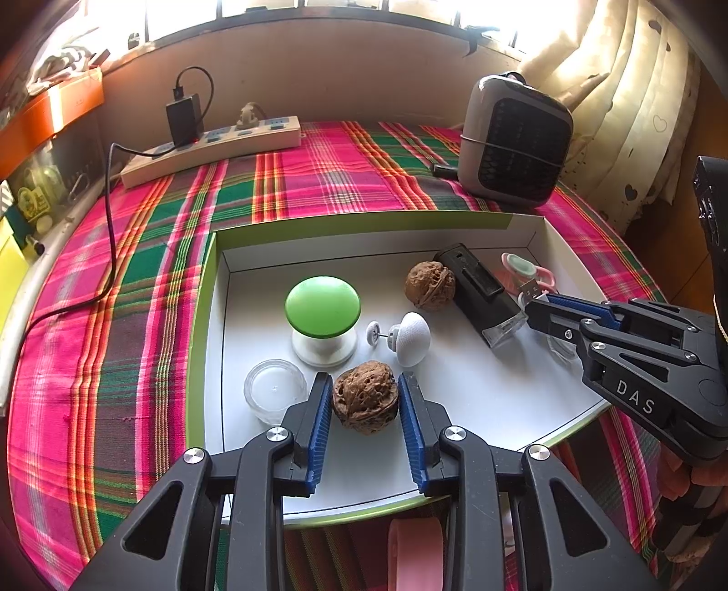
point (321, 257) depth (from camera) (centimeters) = 17.4
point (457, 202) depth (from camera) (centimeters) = 24.5
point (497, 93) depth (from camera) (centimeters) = 17.0
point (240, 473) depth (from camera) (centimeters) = 6.0
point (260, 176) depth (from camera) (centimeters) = 24.8
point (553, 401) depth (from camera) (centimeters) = 13.2
